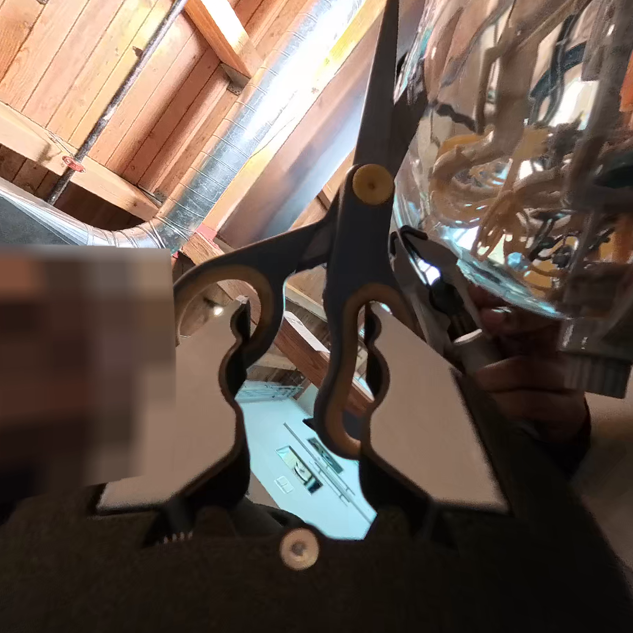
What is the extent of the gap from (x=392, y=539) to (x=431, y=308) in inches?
7.59

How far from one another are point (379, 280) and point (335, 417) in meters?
0.06

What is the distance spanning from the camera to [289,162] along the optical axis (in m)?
2.72

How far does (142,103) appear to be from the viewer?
237.9 centimetres

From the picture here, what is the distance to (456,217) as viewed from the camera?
162mm

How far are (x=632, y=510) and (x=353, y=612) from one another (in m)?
0.16

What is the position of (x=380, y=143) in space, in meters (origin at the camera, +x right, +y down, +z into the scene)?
(0.026, -0.070, 0.144)

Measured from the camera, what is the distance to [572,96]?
11.2cm

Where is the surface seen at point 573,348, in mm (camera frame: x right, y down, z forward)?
(98, 13, 132)

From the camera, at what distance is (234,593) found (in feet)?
0.15

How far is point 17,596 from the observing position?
0.155 ft

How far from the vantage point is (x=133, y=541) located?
2.13 inches

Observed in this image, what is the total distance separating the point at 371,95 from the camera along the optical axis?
5.72 inches

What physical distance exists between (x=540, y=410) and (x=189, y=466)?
0.21 meters

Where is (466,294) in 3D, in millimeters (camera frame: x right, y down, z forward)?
(87, -12, 201)

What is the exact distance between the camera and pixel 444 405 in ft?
0.27

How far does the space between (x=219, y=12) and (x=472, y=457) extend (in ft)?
8.94

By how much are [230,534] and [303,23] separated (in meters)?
2.67
